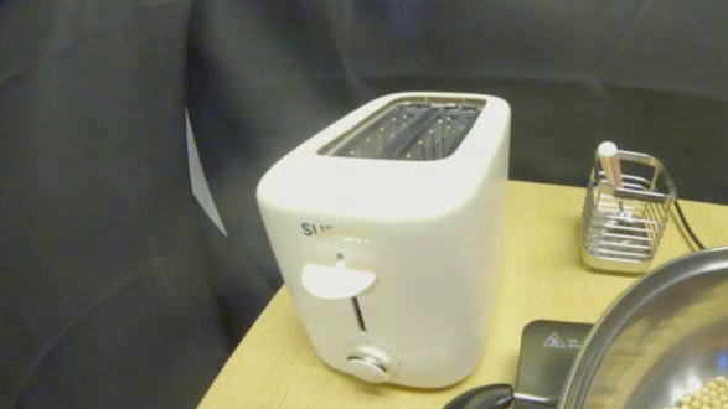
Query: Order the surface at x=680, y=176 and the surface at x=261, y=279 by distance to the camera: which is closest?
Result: The surface at x=680, y=176 sits closer.
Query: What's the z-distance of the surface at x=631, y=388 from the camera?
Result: Somewhere near 0.143m.
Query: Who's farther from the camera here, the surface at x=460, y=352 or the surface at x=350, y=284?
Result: The surface at x=460, y=352 is the more distant one.
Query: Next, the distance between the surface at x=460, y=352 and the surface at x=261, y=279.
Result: Approximately 0.647m.
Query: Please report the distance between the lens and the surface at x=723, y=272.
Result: Estimated at 0.143m.
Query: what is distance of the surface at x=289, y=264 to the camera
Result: Somewhere near 0.217m.
